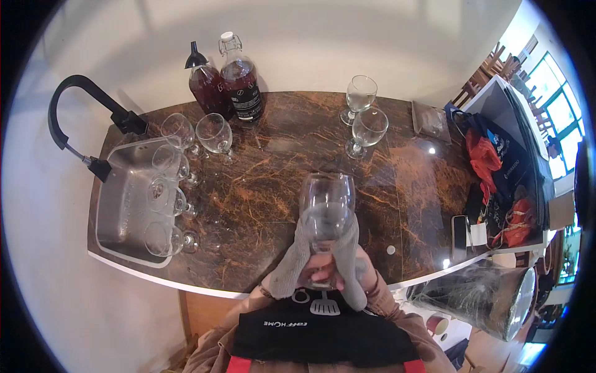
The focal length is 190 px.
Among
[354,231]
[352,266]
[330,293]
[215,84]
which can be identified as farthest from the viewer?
[215,84]

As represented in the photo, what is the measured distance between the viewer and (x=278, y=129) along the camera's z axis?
21.17 inches

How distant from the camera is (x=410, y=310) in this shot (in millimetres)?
584

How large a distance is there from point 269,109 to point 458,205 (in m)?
0.704

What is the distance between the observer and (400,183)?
49.7cm

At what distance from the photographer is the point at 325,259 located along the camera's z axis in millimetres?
236

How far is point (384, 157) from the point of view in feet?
1.703

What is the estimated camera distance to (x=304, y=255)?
24.5 centimetres

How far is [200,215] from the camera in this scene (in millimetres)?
464

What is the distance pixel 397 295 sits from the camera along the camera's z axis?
2.052ft

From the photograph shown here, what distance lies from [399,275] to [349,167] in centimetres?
33.2

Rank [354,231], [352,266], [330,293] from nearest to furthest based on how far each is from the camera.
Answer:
[352,266] → [354,231] → [330,293]

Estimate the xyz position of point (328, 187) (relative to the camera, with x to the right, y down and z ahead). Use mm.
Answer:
(47, 4, 282)

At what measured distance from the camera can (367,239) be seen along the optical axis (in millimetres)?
455

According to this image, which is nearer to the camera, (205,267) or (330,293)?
(330,293)

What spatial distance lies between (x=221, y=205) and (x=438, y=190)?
2.133 ft

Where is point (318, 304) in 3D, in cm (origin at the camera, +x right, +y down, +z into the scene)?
(3.4, 19.3, 26.7)

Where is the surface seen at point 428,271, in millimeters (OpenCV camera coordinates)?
(387, 252, 422)

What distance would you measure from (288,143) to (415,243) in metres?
0.457

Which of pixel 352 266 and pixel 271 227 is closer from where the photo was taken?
pixel 352 266

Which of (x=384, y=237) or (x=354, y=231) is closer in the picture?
(x=354, y=231)

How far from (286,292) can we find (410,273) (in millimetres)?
398

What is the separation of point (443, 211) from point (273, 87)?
0.681 metres
